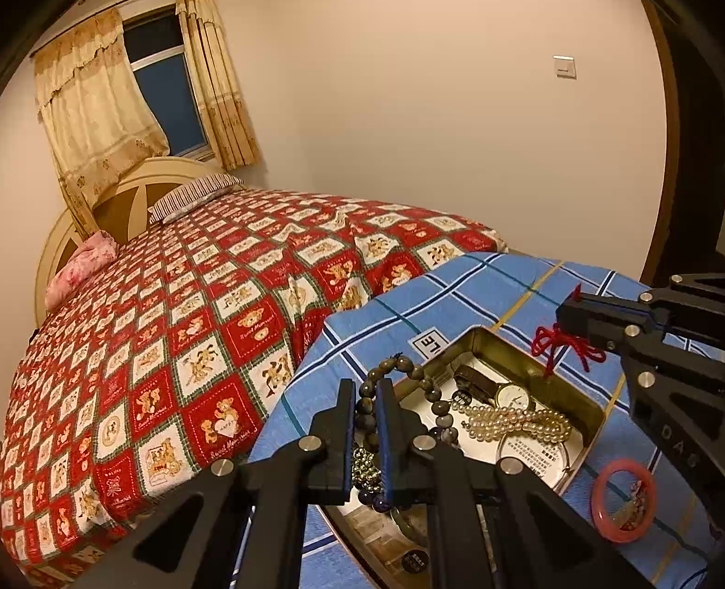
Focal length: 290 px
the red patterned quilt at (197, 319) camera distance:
0.418 m.
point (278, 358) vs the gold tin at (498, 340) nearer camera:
The gold tin at (498, 340).
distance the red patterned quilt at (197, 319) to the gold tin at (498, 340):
0.438 m.
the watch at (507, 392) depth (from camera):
0.217 m.
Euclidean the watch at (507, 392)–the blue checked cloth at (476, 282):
0.166 m.
